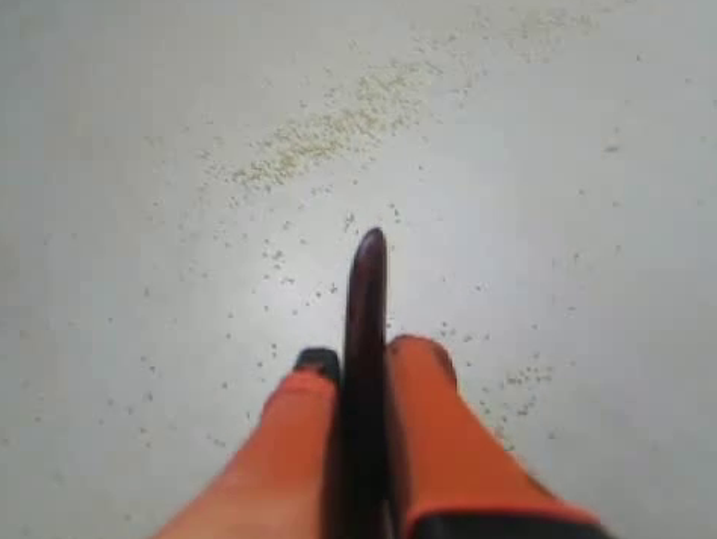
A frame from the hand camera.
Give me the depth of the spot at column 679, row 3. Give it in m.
0.365 m or so.
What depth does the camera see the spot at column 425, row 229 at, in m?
Looks like 0.331 m.
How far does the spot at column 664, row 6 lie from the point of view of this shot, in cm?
36.7 cm, roughly.
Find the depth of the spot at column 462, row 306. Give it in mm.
The depth is 303 mm.
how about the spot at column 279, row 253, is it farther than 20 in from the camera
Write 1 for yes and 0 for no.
0
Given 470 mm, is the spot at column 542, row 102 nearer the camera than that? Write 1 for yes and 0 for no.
1
